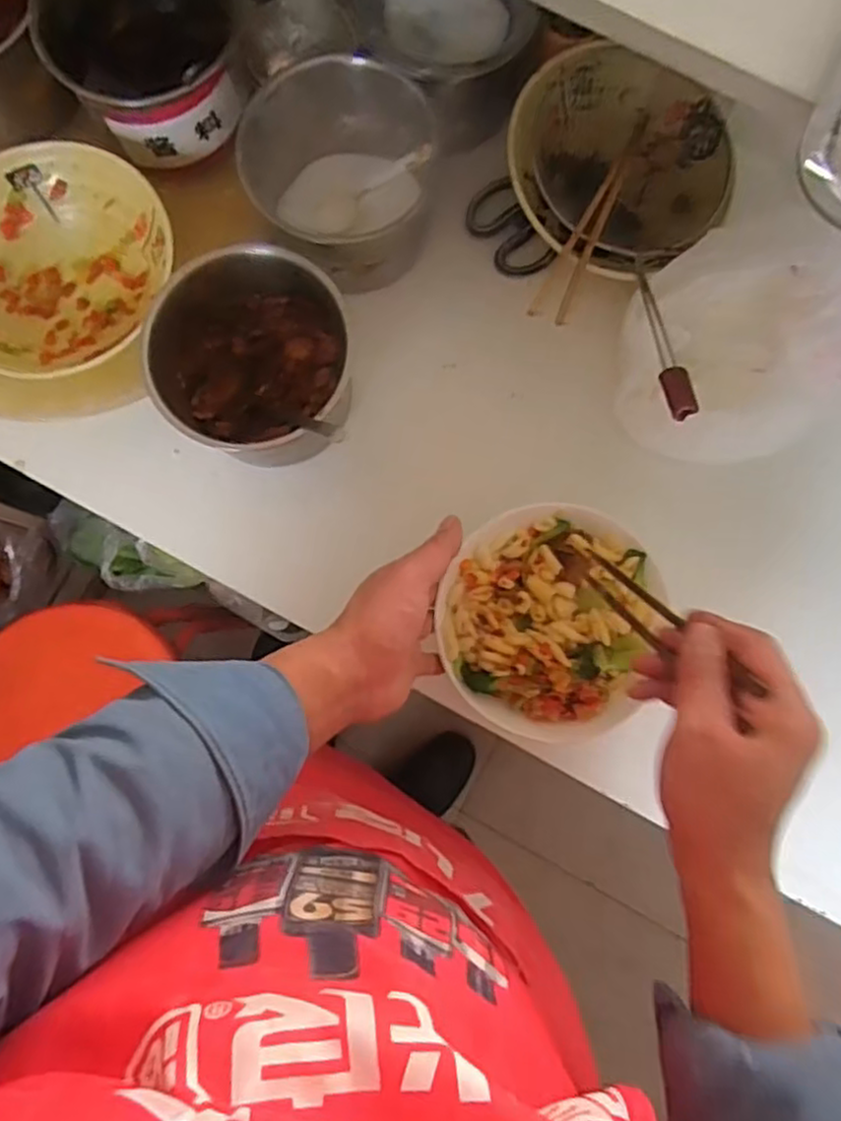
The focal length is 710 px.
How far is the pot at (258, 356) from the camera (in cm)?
58.3
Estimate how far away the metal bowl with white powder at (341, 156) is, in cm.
58.7
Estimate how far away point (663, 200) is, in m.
0.557
